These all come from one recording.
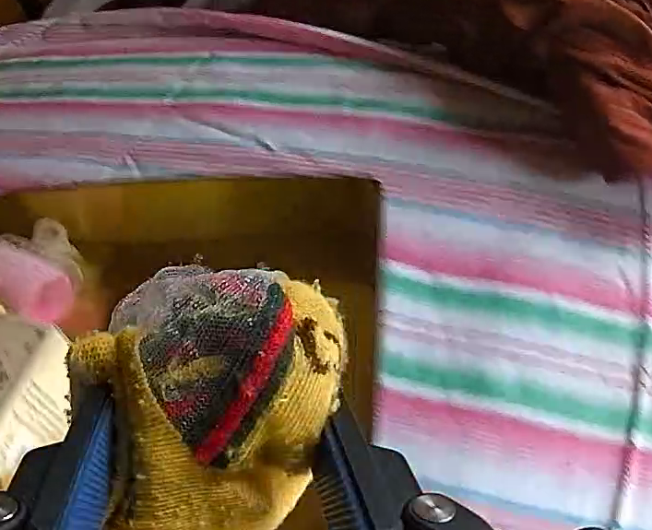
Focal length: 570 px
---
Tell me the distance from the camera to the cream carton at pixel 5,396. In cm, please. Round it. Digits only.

23

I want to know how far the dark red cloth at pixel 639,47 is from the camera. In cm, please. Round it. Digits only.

31

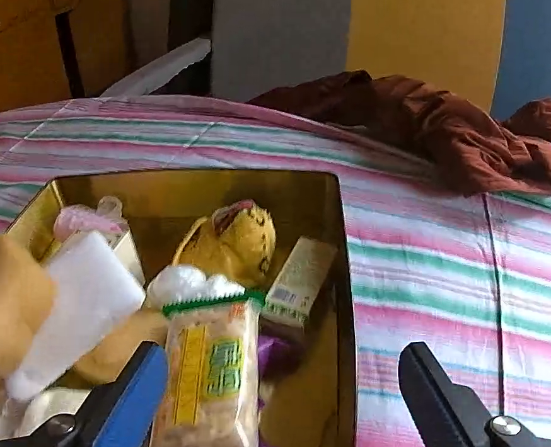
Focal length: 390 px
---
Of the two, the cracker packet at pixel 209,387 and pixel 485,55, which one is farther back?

pixel 485,55

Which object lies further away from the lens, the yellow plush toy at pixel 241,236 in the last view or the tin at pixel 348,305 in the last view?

yellow plush toy

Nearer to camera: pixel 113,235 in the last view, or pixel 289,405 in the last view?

pixel 289,405 in the last view

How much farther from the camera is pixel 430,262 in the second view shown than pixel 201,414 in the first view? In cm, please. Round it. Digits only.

20

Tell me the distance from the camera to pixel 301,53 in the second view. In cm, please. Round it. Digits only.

94

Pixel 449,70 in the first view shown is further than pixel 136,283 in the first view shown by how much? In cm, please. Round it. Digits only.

6

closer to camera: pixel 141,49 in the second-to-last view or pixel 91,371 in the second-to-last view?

pixel 91,371 in the second-to-last view

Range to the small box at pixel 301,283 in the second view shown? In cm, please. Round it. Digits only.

25

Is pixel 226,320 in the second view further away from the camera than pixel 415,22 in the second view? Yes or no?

no

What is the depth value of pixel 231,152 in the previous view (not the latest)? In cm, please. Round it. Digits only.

38

